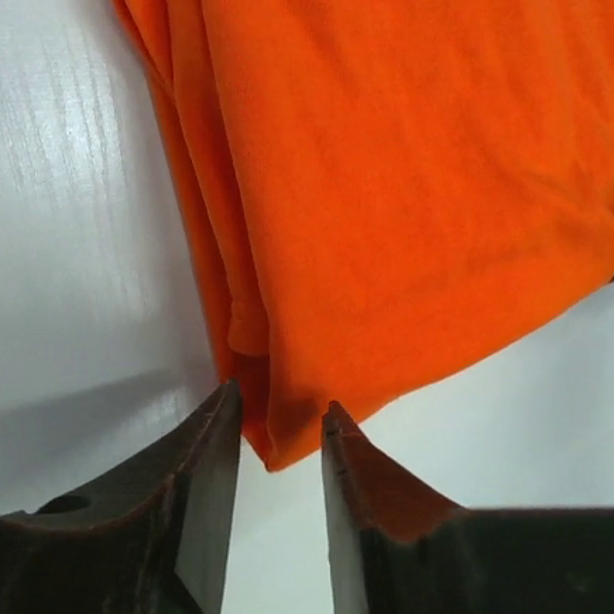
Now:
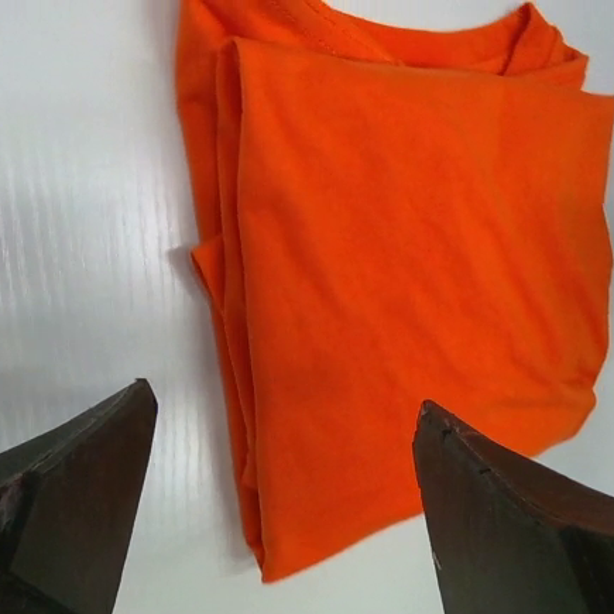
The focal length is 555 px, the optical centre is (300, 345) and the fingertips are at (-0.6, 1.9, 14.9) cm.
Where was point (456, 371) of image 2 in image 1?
[501, 175]
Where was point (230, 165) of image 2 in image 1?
out of view
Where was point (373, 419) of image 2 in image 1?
[404, 243]
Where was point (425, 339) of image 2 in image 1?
[464, 128]
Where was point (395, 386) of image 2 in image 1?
[429, 195]
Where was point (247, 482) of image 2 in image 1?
[238, 344]
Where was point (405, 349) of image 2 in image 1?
[440, 142]
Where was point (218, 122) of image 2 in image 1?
out of view
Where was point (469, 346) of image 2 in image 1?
[516, 137]
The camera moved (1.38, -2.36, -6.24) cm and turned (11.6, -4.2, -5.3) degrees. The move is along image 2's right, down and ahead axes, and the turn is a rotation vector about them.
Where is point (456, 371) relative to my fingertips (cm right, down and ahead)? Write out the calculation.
Match in image 1: (501, 175)
Lens distortion: small
Corrected for the turn = (501, 175) rotated by (-11.6, 4.2, 5.3) degrees = (550, 310)
Shift in x = 550 - 456 = 94 px
Pixels from centre = 550 - 300 = 250 px
Depth = (focal length · move right - pixels from centre · move ahead) / shift = (555 · 1.38 - 250 · (-6.24)) / 94 = (765.9 - (-1560)) / 94 = 2325.9 / 94 = 24.7 cm
Right of the camera = (x - centre x) · depth / focal length = (456 - 300) · 24.7 / 555 = 6.9 cm
Down from the camera = (y - centre y) · depth / focal length = (371 - 345) · 24.7 / 555 = 1.2 cm
Offset = (right, down, depth) - fingertips = (6.9, 1.2, 24.7) - (-0.6, 1.9, 14.9) = (7.5, -0.7, 9.8) cm
Would the fingertips close on that exact spot? no
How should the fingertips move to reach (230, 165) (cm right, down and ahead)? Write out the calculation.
Match in image 1: out of view, so can't triangulate
Estimated depth ≈ 19.4 cm
Right of the camera = (x - centre x) · depth / focal length = (230 - 300) · 19.4 / 555 = -2.4 cm
Down from the camera = (y - centre y) · depth / focal length = (165 - 345) · 19.4 / 555 = -6.3 cm
Offset = (right, down, depth) - fingertips = (-2.4, -6.3, 19.4) - (-0.6, 1.9, 14.9) = (-1.8, -8.2, 4.5) cm
Would the fingertips close on that exact spot? no
